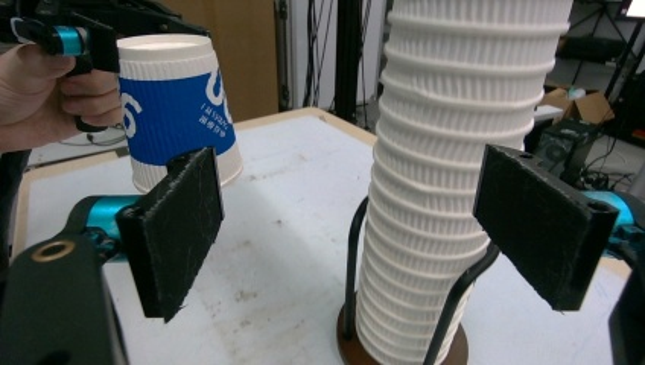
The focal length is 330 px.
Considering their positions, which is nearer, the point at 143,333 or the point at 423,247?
the point at 423,247

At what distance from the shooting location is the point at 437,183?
0.162 meters

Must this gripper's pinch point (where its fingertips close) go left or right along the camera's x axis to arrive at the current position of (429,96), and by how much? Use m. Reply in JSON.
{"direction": "right", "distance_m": 0.038}

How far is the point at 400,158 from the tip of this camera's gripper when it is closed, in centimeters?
6.9

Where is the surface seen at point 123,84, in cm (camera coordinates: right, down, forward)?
(-11.4, -5.6, 18.8)

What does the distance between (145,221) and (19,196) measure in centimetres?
54.9

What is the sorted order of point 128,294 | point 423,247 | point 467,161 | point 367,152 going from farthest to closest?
point 367,152
point 128,294
point 423,247
point 467,161

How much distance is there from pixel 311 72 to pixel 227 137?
1248 millimetres

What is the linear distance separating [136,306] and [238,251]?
0.109 m

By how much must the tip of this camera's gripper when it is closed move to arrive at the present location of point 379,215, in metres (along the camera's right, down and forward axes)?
(0.025, 0.013, 0.083)

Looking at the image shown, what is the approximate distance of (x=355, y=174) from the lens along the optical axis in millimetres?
524

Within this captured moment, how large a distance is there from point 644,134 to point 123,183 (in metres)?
3.089

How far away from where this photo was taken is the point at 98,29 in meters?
0.181

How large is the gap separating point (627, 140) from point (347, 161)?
2.811m

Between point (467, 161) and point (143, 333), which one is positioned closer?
point (467, 161)

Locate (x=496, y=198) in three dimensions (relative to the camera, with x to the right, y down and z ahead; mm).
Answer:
(52, 5, 98)

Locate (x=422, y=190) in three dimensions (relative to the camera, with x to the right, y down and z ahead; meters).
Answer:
(0.050, 0.005, 0.165)

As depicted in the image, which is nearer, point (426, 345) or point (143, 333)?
point (426, 345)

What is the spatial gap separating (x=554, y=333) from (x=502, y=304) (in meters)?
0.044

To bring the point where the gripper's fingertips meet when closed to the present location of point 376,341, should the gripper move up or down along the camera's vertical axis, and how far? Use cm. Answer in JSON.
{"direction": "down", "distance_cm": 11.1}

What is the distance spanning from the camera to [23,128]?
26.2 centimetres

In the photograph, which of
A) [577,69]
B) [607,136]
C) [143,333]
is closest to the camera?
[143,333]

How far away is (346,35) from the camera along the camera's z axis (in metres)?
1.433

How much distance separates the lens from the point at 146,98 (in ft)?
0.612

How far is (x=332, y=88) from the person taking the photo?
5.404 feet

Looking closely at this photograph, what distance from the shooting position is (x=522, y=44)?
128mm

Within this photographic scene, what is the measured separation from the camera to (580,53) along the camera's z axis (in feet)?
8.237
